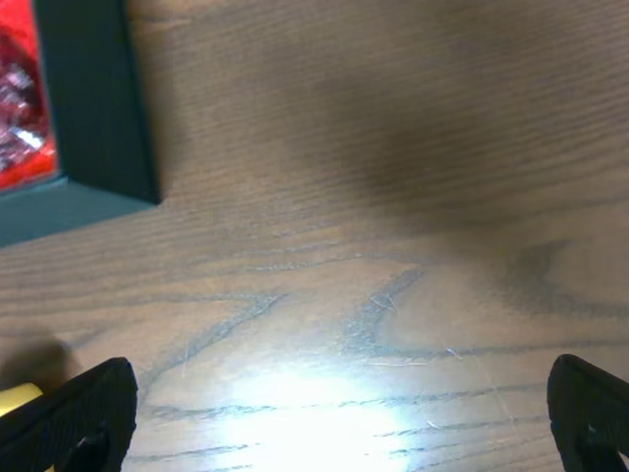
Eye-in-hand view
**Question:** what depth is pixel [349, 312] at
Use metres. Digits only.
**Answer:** 0.240

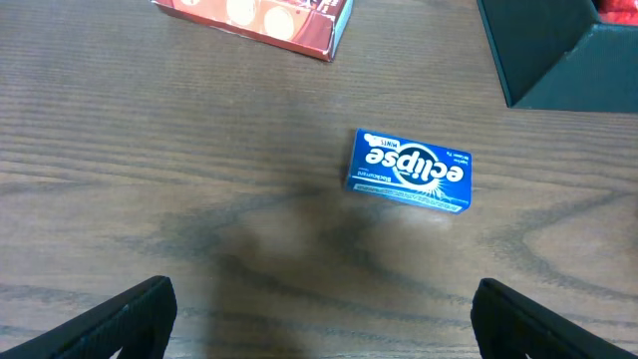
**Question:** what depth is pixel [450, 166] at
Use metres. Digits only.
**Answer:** 0.202

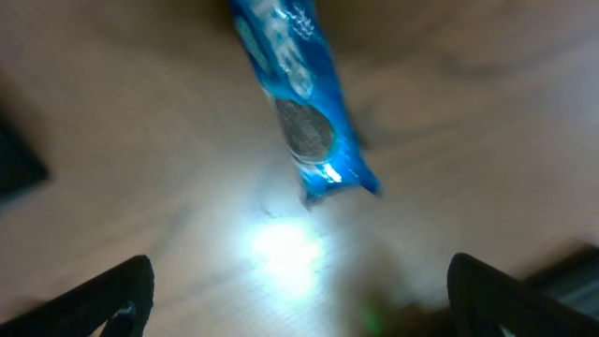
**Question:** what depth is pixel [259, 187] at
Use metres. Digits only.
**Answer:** 0.225

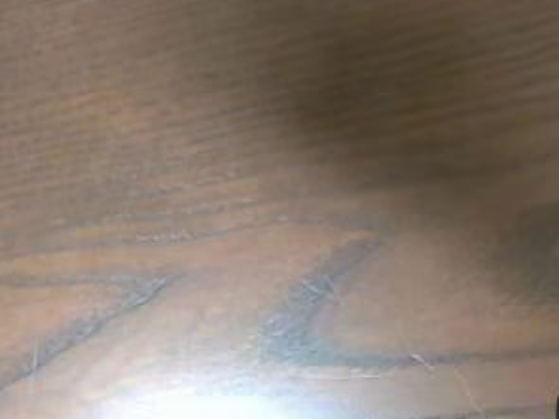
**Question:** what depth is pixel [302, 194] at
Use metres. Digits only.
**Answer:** 0.243

